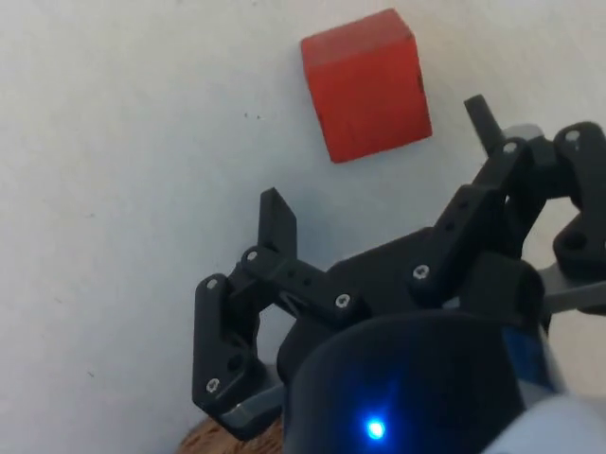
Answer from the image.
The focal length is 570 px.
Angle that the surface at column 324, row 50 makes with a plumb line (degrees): 0
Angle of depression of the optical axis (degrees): 57
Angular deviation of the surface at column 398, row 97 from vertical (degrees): 87
